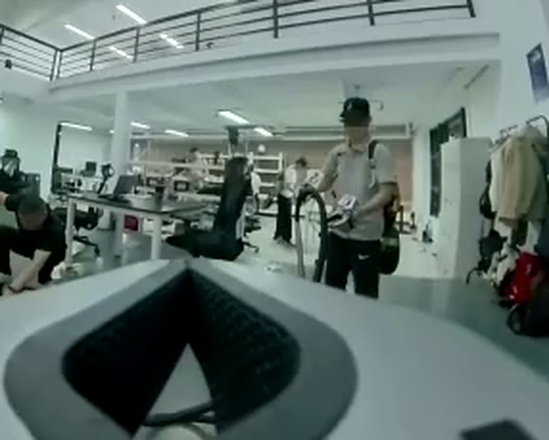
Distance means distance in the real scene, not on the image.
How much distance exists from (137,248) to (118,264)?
80.1cm

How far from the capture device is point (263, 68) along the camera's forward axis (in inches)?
139.11

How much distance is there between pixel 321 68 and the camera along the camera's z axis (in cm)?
335.5

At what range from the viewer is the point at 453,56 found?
2.93 metres

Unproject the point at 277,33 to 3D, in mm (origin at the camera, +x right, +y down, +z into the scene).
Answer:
(169, -2583, 3580)

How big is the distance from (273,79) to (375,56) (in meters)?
1.39

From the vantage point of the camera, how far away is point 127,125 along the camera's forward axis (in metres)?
4.32

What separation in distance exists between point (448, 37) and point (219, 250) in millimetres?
3425

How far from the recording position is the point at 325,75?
11.690 ft

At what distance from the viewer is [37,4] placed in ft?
15.31

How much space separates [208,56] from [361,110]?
2.90 m

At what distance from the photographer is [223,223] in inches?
94.75

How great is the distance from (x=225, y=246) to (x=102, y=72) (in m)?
4.33

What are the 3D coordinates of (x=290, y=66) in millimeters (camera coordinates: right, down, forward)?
(296, -1937, 3439)

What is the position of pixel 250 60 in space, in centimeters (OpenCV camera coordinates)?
(-24.4, -214.3, 355.1)

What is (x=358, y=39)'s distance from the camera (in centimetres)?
309.5

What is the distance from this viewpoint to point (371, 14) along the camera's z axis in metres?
3.25
